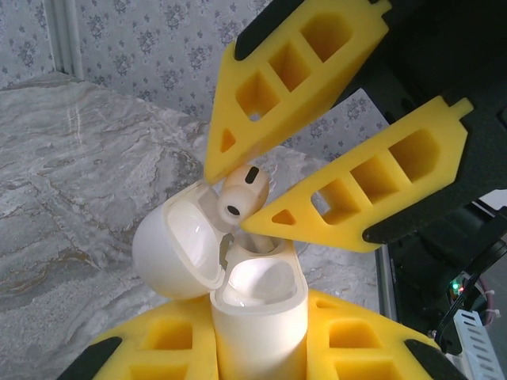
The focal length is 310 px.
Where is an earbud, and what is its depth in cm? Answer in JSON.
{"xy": [239, 195], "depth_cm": 8.3}
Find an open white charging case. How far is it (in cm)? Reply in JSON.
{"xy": [257, 316], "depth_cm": 5.7}
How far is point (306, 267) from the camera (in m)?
0.406
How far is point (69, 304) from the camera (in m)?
0.300
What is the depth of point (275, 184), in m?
0.535
